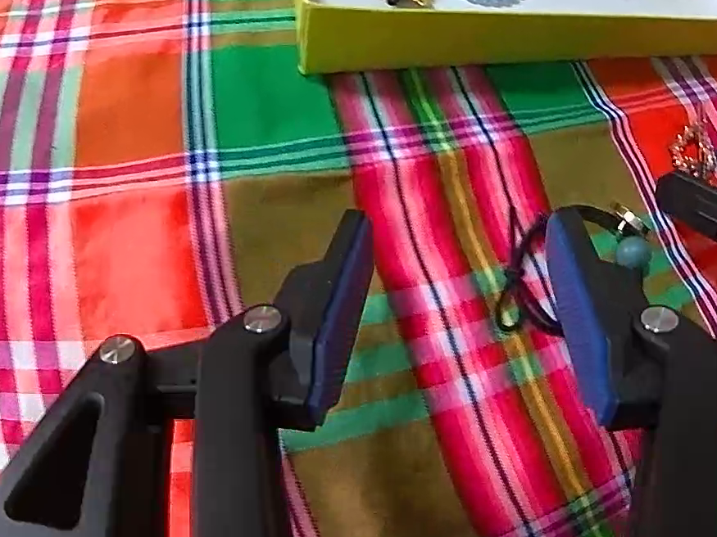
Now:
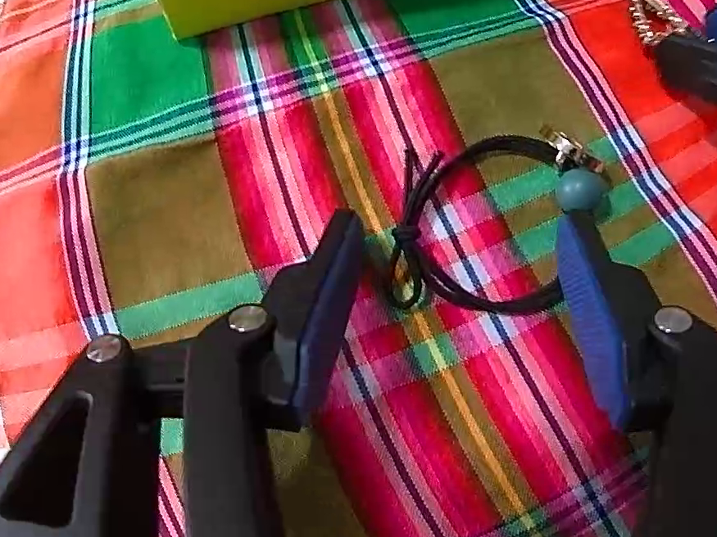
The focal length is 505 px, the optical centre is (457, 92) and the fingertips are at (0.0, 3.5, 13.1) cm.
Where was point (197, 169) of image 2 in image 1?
[332, 201]
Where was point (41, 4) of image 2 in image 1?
out of view
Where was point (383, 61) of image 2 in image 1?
[491, 131]
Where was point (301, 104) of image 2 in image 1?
[427, 157]
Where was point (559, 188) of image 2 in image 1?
[618, 249]
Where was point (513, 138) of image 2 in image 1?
[586, 208]
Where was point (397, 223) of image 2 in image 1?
[505, 264]
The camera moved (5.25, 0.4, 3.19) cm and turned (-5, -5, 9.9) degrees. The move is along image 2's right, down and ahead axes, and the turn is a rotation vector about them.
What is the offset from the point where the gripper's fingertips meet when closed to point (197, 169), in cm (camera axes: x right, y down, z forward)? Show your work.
Same point in image 1: (332, 201)
Lens distortion: too large to triangulate
Depth ≈ 12.6 cm
Right of the camera ≈ -7.3 cm
Down from the camera ≈ 2.2 cm
From the fingertips = (right, down, depth) − fingertips = (-7.3, 2.2, 12.6) − (0.0, 3.5, 13.1) = (-7.3, -1.3, -0.5) cm
Between the fingers? no
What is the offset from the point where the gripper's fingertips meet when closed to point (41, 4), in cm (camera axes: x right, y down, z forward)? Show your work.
Same point in image 1: out of view, so can't triangulate
Depth ≈ 15.2 cm
Right of the camera ≈ -17.0 cm
Down from the camera ≈ -3.6 cm
From the fingertips = (right, down, depth) − fingertips = (-17.0, -3.6, 15.2) − (0.0, 3.5, 13.1) = (-17.0, -7.1, 2.1) cm
Between the fingers? no
